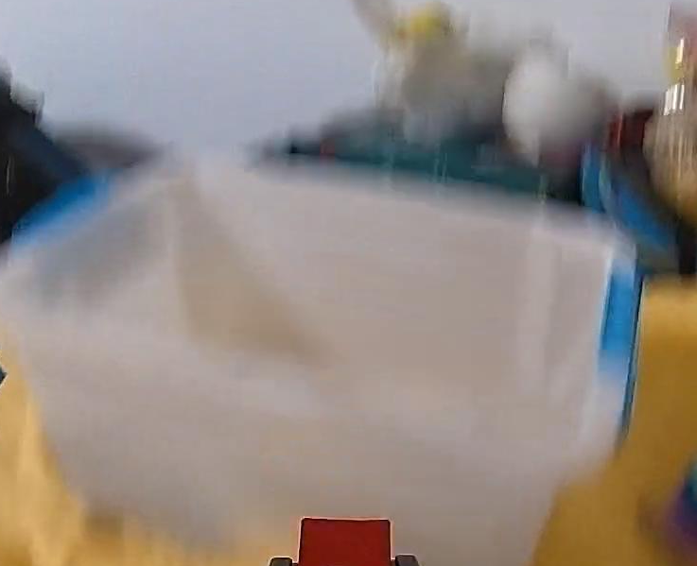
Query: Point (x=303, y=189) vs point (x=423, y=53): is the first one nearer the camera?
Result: yes
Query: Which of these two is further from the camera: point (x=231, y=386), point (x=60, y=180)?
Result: point (x=60, y=180)
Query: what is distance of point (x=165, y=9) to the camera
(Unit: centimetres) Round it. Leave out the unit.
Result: 94
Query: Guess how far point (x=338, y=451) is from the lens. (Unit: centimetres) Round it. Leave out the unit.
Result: 23
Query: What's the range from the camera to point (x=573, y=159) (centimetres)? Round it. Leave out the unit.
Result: 63
